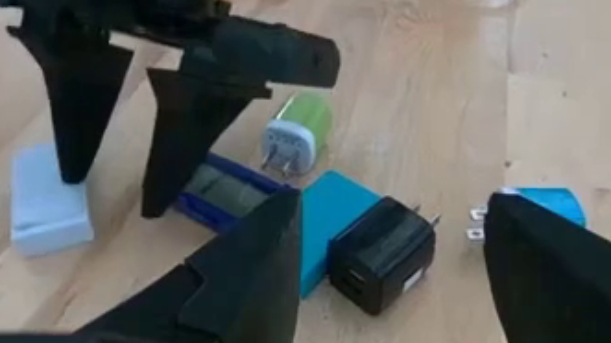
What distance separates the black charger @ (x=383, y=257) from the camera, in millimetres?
254
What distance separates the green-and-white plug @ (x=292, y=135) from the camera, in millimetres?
314
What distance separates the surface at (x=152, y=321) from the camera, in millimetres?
63
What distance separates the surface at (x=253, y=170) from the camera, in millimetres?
335
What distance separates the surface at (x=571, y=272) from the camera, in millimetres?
73
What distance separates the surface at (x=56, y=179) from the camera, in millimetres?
314
